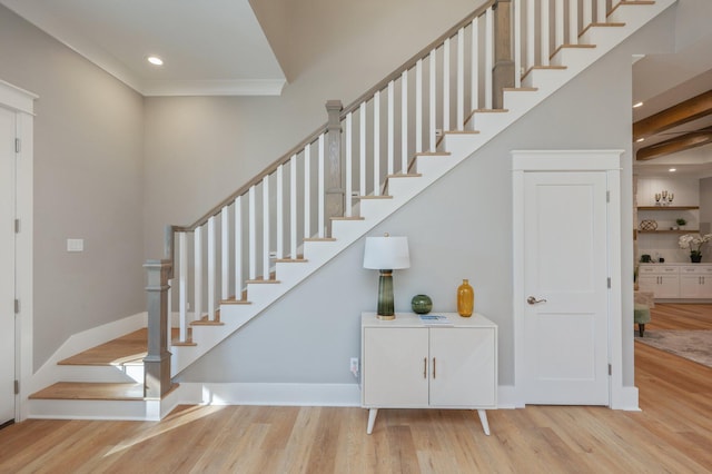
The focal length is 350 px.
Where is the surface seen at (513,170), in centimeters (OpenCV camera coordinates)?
(135, -57, 301)

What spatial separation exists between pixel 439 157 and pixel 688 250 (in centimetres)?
830

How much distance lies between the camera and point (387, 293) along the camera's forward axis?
2.83 meters

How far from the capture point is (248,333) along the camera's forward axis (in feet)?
10.0

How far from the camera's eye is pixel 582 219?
3.01 metres

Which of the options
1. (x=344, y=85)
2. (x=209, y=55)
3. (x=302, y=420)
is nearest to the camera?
(x=302, y=420)

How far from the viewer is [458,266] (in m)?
3.05

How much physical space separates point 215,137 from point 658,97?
530cm

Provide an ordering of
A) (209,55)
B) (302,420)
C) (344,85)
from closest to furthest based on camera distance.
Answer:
1. (302,420)
2. (209,55)
3. (344,85)

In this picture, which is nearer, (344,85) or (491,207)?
(491,207)

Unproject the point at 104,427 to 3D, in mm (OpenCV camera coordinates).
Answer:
(-1925, 1458, 2691)

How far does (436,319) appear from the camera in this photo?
9.05 ft

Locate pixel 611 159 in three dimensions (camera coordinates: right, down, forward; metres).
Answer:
(2.16, -0.65, 2.98)

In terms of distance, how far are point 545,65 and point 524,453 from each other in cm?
304

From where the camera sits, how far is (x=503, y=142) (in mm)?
3033

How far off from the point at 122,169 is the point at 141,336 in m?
1.86

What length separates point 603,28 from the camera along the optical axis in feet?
9.80

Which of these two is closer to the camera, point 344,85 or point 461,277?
point 461,277

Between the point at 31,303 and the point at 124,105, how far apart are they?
2.26 meters

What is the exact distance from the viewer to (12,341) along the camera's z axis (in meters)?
2.74

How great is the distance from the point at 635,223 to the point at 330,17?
751 centimetres

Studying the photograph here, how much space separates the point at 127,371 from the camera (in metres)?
3.02
